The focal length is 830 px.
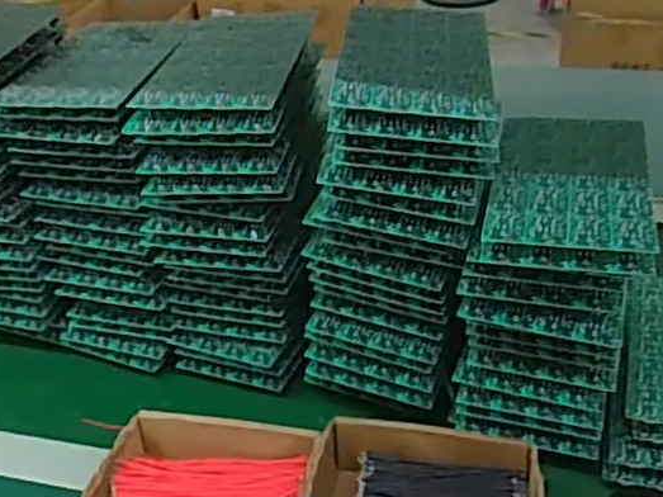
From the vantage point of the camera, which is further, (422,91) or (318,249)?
(318,249)

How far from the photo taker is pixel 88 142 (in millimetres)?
624

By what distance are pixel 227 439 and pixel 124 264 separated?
0.182 m

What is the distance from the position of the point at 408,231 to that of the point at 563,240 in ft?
0.339

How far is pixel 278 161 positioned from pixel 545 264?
0.201m

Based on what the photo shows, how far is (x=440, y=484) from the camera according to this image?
59.7 cm

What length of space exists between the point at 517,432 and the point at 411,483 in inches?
3.78

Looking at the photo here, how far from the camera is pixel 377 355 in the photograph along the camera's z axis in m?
0.655

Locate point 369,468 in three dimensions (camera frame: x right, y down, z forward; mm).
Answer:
(28, 161, 609)

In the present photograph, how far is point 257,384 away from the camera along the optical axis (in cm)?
71.7

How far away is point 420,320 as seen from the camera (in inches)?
24.95

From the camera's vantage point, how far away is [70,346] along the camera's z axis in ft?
2.538

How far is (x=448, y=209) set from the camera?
564 millimetres

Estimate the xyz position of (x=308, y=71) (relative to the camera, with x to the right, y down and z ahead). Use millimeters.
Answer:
(-19, -145, 685)

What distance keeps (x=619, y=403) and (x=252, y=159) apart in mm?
330

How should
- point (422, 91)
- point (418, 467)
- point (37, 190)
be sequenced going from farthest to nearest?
point (37, 190) > point (418, 467) > point (422, 91)

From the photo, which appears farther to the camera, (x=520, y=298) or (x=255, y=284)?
(x=255, y=284)

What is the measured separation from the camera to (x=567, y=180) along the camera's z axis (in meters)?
0.590

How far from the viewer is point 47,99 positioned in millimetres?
615

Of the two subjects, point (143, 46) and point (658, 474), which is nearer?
point (658, 474)

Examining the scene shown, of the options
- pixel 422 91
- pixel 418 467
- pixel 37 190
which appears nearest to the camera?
pixel 422 91

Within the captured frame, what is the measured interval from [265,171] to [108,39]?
23.6cm

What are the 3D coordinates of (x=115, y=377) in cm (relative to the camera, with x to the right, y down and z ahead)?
(-20.1, 12.0, 77.9)
